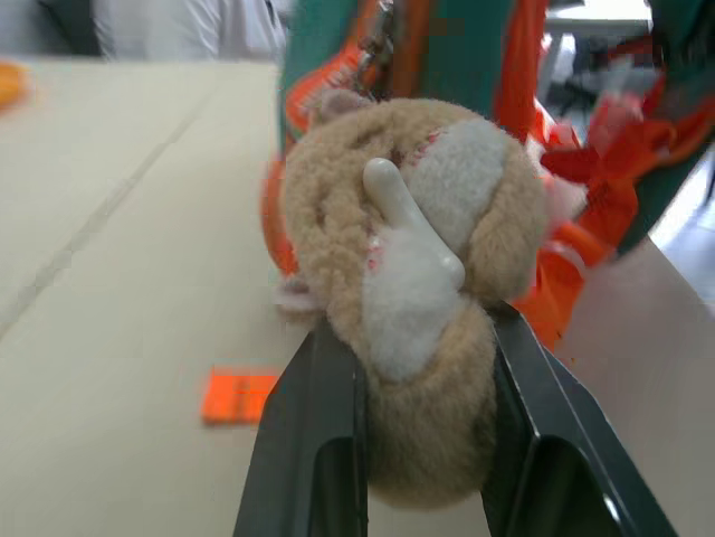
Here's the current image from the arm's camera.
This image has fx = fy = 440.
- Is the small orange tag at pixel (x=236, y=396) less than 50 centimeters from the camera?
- Yes
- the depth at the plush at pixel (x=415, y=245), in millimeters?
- Approx. 74 millimeters
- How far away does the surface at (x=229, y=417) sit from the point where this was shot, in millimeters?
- Approx. 198 millimeters
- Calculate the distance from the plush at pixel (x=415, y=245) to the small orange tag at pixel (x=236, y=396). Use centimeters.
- Approx. 16.1 centimeters
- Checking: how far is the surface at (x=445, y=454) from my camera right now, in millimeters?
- Approx. 62 millimeters
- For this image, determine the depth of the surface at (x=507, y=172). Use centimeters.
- Approx. 7.8 centimeters
